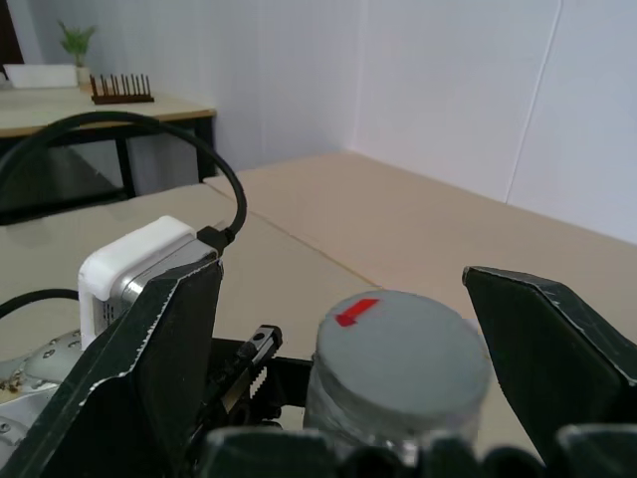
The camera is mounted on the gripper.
How far is the spot at (x=152, y=349) located from the spot at (x=587, y=414) in centimeters? A rough figure will do. 7 cm.
What depth does the camera see the spot at (x=192, y=306) at in centimeters? A rough figure will do. 8 cm.
Let me know the depth of the spot at (x=587, y=414). In centimeters, please. A rough figure will do. 6 cm.
How far away does the spot at (x=157, y=350) sit from the point where this was shot in centimeters? A rough figure will do. 6 cm.
Determine the distance from the spot at (x=198, y=301) to the spot at (x=119, y=248). In centimeters, please. A rough figure will do. 7 cm.
please estimate depth for the spot at (x=119, y=248)
In centimeters, please. A rough figure will do. 14 cm.
Looking at this photo, what's the depth of the spot at (x=152, y=349) in centimeters? A rough figure will do. 6 cm.
Roughly how far is the spot at (x=157, y=350) from the spot at (x=536, y=349) in the actual scene in centimeters? A rough figure will do. 7 cm.
